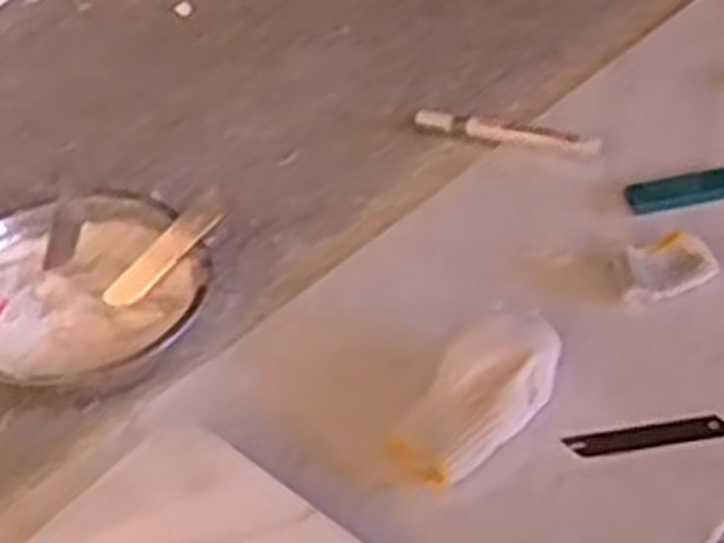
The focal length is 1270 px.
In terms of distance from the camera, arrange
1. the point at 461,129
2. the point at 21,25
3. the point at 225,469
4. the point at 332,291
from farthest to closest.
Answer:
the point at 21,25 → the point at 461,129 → the point at 332,291 → the point at 225,469

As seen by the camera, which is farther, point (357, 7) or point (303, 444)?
point (357, 7)

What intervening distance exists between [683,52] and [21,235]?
54.2 centimetres

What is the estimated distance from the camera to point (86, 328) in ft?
2.535

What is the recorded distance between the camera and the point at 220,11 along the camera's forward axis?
108.3cm

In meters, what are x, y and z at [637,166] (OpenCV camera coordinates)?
(0.201, -0.077, 0.916)

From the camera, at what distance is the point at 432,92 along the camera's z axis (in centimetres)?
98.5

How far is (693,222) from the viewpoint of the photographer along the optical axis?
33.52 inches

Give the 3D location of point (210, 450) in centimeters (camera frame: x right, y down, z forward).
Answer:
(-8.0, 9.5, 67.7)

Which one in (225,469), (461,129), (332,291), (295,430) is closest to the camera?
(225,469)

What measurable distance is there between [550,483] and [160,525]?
0.214 m

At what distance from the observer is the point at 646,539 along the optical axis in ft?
2.251

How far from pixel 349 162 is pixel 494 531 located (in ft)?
1.081

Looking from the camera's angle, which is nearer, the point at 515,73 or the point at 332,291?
the point at 332,291

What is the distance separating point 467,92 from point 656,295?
0.268 m

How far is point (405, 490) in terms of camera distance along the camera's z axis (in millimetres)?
686

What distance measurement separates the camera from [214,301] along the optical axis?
2.661ft

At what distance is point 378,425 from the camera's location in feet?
2.439

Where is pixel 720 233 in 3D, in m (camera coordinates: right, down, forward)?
(0.244, -0.026, 0.850)

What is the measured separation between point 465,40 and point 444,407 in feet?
1.397

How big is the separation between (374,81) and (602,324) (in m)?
0.324

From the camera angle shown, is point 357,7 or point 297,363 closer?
point 297,363

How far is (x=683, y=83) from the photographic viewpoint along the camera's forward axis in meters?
0.992
